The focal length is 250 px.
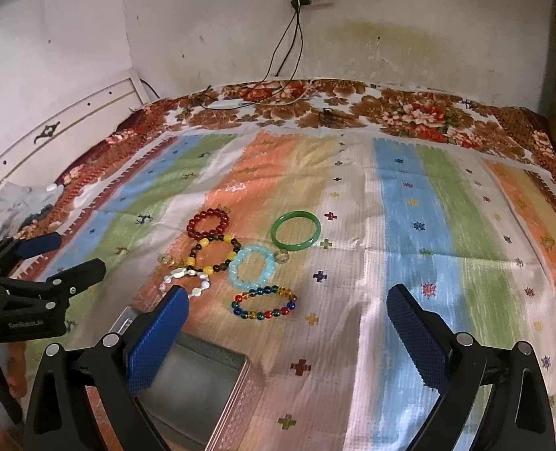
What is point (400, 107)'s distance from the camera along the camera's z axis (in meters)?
0.70

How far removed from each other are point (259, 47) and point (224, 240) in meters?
0.90

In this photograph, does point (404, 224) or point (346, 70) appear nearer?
point (404, 224)

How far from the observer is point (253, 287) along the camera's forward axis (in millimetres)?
297

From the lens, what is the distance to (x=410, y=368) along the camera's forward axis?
0.19 meters

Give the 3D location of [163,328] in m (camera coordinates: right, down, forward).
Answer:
(-0.046, 0.041, 0.084)

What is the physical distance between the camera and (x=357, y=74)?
0.82m

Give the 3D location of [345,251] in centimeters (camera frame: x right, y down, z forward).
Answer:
(9.1, 3.5, 32.2)

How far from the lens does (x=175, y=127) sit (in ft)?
2.67

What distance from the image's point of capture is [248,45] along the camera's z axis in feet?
2.76

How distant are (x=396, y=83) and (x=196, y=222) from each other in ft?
3.00

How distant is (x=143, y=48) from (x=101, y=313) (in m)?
1.33

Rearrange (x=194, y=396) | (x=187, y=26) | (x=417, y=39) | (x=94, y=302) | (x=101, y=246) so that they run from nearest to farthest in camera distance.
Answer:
1. (x=194, y=396)
2. (x=94, y=302)
3. (x=101, y=246)
4. (x=417, y=39)
5. (x=187, y=26)

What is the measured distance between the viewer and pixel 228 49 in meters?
0.87

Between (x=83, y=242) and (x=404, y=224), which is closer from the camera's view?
(x=404, y=224)

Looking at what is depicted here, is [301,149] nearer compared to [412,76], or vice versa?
[301,149]

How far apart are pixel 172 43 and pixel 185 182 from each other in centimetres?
92.7

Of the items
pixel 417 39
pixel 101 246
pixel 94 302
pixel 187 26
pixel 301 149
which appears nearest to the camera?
pixel 94 302

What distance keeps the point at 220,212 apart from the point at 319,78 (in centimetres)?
77.2

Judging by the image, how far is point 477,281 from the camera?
25.1cm

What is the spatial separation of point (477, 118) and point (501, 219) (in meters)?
0.56

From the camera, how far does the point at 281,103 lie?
0.82m

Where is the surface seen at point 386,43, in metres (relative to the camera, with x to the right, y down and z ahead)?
(0.405, -0.704, 0.688)
